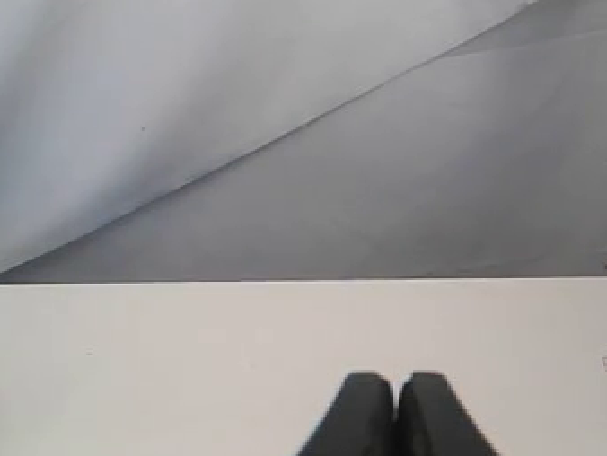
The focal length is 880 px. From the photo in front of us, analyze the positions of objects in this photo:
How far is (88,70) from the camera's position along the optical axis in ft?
3.154

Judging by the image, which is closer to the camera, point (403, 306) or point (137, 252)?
point (403, 306)

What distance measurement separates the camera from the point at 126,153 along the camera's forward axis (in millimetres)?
991

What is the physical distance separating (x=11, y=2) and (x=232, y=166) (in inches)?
10.84

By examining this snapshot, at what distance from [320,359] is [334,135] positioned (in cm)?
39.3

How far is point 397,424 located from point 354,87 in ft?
2.746

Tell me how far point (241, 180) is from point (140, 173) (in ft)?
0.366

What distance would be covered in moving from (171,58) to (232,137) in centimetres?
10.2

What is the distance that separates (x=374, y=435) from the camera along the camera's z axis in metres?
0.096

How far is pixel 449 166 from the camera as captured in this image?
3.057ft

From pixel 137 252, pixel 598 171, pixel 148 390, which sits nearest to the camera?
pixel 148 390

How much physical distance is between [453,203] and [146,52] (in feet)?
1.181

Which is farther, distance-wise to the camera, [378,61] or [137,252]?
[137,252]

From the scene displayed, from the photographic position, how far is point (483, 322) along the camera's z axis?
0.619 metres

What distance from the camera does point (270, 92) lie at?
938 mm

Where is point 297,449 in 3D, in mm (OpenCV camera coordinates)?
(-3, 126, 505)

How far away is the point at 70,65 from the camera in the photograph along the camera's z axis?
962 millimetres

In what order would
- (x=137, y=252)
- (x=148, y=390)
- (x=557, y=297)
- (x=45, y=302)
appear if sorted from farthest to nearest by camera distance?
(x=137, y=252) > (x=45, y=302) > (x=557, y=297) > (x=148, y=390)

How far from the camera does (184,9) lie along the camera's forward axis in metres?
0.920

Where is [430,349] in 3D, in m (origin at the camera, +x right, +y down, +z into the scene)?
(0.086, 0.082, 0.594)

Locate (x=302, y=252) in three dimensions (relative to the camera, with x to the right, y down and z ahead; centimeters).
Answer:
(-0.1, 2.7, 100.5)

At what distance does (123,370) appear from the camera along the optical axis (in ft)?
2.031

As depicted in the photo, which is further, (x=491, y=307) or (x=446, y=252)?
(x=446, y=252)
